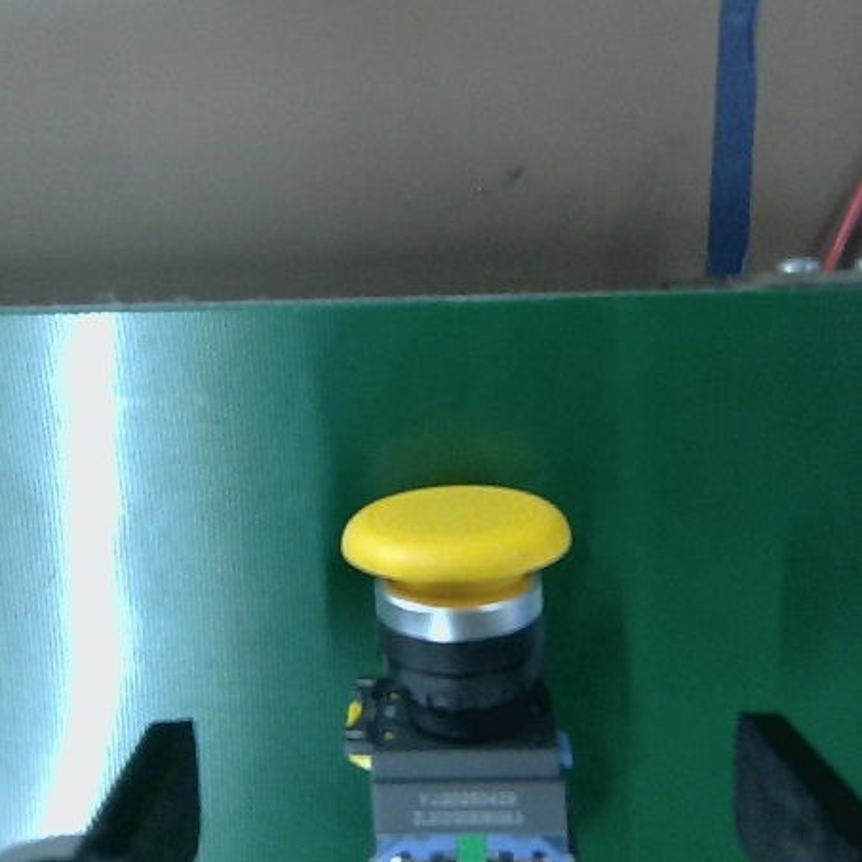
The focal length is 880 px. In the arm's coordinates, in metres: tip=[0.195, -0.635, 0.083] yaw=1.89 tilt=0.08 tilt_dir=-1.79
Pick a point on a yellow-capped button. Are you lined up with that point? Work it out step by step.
Yellow-capped button: at (450, 543)
Where the gripper would land: (460, 737)
Gap right in the picture ≈ -0.001 m
Gap up in the picture ≈ 0.037 m
Picture right, in the arm's axes = (cos(yaw), sin(yaw)) = (cos(1.89), sin(1.89)) = (-0.314, 0.949)
Picture up, in the arm's axes = (-sin(yaw), cos(yaw)) = (-0.949, -0.314)
Move = gap right × picture right + gap up × picture up = -0.001 × (-0.314, 0.949) + 0.037 × (-0.949, -0.314) = (-0.035, -0.013) m
Target = tip + move = (0.195, -0.635) + (-0.035, -0.013) = (0.160, -0.648) m
Distance to move = √((-0.035)² + (-0.013)²) = 0.037 m
Lined up (within 0.02 m)? 0.037 ≥ 0.02, so no
